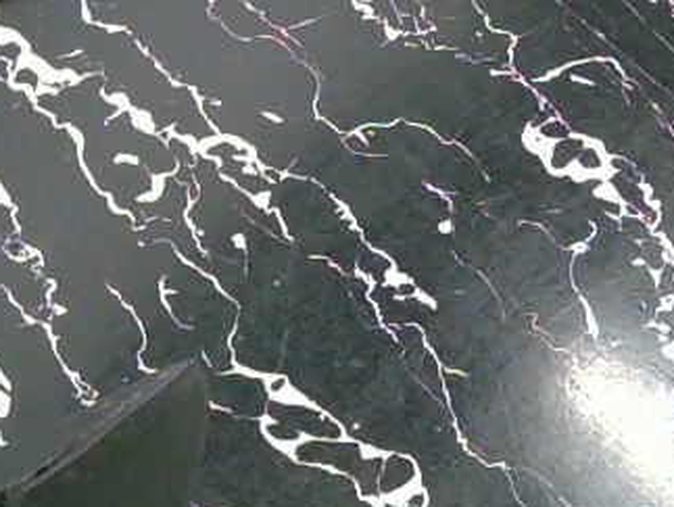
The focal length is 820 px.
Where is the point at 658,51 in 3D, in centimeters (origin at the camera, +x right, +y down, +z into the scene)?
(14.4, -9.2, 35.2)

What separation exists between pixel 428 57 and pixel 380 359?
0.140 metres

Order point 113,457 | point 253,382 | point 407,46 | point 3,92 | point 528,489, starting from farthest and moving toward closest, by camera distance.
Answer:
point 3,92
point 407,46
point 253,382
point 528,489
point 113,457

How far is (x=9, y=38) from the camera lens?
1.374 ft

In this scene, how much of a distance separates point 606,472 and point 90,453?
0.838ft

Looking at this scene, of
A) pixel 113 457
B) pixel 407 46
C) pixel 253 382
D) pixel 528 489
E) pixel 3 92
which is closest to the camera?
pixel 113 457

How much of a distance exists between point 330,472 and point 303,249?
0.096 metres

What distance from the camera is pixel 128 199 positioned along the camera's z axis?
0.383 m

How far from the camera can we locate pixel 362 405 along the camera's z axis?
33.7 cm

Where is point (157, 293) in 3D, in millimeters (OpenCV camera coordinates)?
(-76, 17, 368)

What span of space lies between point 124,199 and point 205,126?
4.9 centimetres

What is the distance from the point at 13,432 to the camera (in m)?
0.364

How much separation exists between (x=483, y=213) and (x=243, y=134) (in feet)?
0.379

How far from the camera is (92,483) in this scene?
0.343 feet

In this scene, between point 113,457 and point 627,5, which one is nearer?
point 113,457

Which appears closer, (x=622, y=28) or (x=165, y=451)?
(x=165, y=451)

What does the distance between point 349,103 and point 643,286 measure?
0.154 m

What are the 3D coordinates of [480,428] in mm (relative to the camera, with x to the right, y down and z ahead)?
(59, 71, 325)

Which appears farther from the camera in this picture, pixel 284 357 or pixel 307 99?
pixel 307 99

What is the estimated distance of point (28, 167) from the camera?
0.398 metres

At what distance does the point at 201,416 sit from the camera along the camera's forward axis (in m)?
0.149

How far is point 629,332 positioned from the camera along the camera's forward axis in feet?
1.058

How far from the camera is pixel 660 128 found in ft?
1.123
